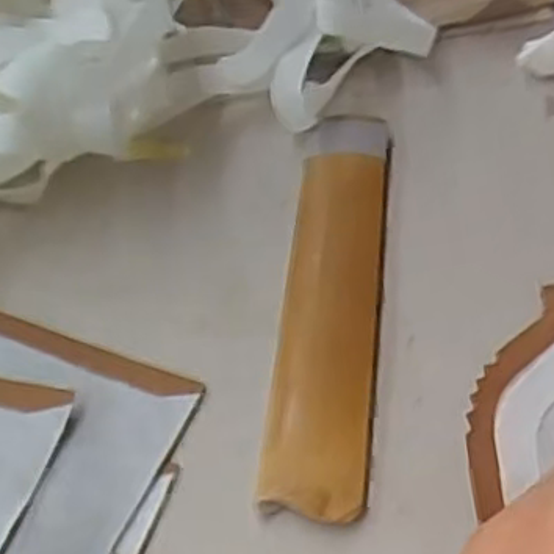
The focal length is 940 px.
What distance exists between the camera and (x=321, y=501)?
252 mm

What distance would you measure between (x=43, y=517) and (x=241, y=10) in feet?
0.851

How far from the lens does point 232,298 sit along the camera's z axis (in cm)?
32.1

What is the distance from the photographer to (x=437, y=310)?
30.7 cm

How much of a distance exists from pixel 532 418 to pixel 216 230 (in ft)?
0.442

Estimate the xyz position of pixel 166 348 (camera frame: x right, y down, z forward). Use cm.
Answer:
(-3.5, 2.3, 30.1)

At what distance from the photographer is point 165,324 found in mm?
307

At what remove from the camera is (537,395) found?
274 mm

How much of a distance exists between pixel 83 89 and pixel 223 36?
0.275 feet

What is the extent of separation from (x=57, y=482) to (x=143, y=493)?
0.024 metres

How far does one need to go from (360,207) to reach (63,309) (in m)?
0.108

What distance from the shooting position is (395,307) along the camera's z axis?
0.305m

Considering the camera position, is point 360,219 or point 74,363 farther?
point 360,219

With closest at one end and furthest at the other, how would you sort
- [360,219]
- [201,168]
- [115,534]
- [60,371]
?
[115,534] < [60,371] < [360,219] < [201,168]

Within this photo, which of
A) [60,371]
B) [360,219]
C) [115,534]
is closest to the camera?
[115,534]

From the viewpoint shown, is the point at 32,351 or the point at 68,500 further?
the point at 32,351

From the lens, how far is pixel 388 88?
39.2 cm

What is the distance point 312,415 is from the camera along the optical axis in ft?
0.885

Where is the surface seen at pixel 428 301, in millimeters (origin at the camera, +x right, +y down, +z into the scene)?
(51, 8, 311)

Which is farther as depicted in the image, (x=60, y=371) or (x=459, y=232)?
(x=459, y=232)

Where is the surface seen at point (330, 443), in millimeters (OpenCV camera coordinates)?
(15, 47, 263)

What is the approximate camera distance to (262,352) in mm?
304

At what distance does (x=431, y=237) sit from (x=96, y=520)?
15.4cm
